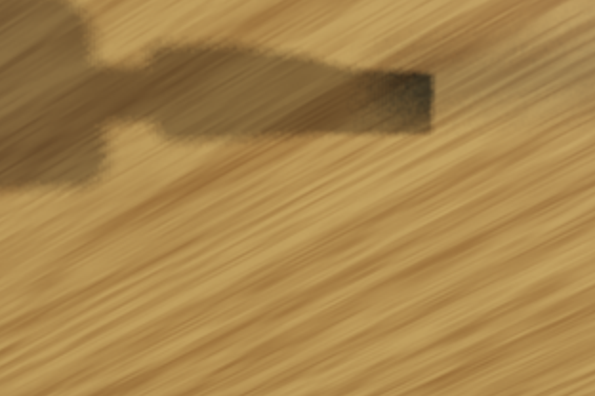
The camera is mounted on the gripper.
With respect to the fingers, point [470, 339] is located on the right.
Relative to the camera, point [470, 339] sits at a depth of 20.0 centimeters.
Aiming the end effector at point [470, 339] requires, in the camera image, a move down.
